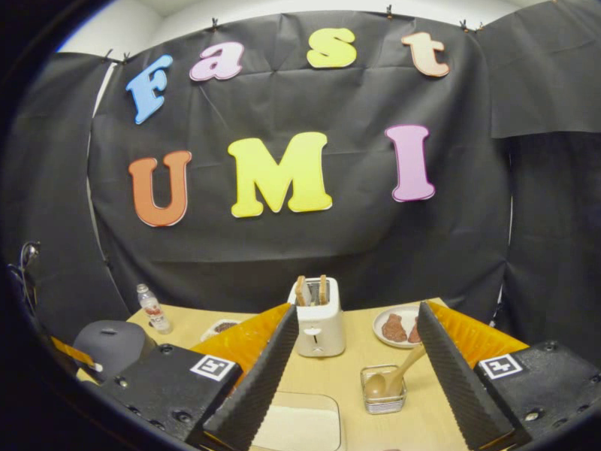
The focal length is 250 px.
Out of the spot at (487,237) and the spot at (164,321), closest to the camera is the spot at (164,321).
The distance from the camera to the spot at (270,112) is 0.793 meters.
Measured in 3D, the distance from the spot at (237,205) to the spot at (487,237) is 0.985 meters.
Seen from the camera, the spot at (189,64) lies at a depth of 0.752 meters.
